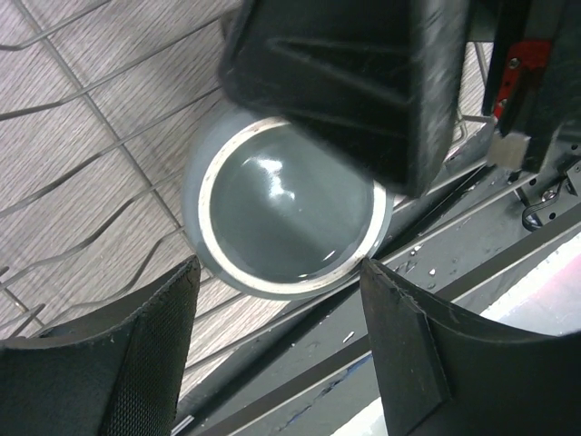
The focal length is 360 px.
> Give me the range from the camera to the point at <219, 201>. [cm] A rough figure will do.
13 cm
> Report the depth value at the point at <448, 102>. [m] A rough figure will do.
0.07 m
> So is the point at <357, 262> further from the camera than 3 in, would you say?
yes
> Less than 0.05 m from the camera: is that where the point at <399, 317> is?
no
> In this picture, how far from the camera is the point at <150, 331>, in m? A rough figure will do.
0.09 m
